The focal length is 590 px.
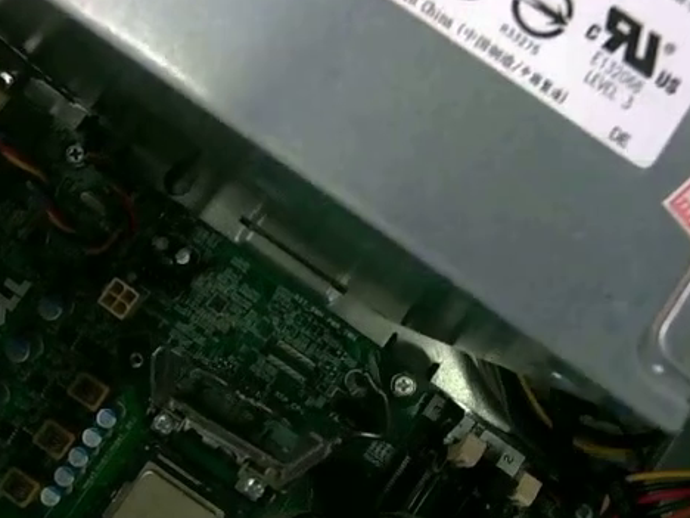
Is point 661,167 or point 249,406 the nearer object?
point 661,167

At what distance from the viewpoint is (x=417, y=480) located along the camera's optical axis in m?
0.193

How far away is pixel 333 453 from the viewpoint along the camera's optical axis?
192mm

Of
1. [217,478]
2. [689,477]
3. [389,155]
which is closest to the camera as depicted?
[389,155]

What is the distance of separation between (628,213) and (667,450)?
0.189 meters

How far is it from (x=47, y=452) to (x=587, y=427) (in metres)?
0.172

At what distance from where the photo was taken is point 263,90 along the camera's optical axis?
53 mm

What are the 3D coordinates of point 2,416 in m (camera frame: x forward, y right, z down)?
(0.182, -0.112, 0.052)

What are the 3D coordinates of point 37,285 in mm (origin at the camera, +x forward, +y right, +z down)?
(185, -102, 9)

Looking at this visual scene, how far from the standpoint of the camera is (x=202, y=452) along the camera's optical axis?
187mm

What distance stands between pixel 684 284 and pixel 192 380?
16.0 centimetres

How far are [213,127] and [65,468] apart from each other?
15.9 cm

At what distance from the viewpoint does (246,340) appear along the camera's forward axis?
192mm

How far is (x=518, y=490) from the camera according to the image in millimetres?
179

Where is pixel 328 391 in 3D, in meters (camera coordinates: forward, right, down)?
(0.194, -0.006, 0.044)

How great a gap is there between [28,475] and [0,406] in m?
0.025

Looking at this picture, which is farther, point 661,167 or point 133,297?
point 133,297

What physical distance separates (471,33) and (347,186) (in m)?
0.019

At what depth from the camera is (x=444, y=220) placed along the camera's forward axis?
0.179ft

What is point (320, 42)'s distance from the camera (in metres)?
0.054

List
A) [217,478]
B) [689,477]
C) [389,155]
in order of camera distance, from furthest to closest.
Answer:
[217,478] > [689,477] > [389,155]

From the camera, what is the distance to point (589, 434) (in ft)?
0.629

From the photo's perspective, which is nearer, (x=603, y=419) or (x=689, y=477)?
(x=689, y=477)
